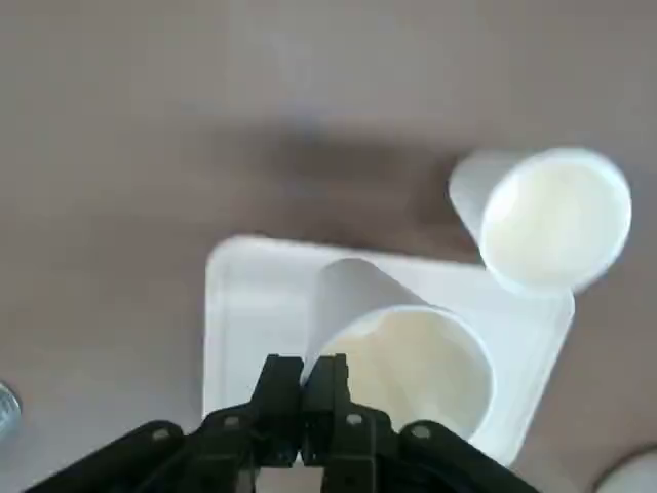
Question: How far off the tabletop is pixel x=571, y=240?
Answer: About 7.4 centimeters

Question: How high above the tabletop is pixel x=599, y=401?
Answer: About 0.0 centimeters

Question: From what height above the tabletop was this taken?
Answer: About 30.0 centimeters

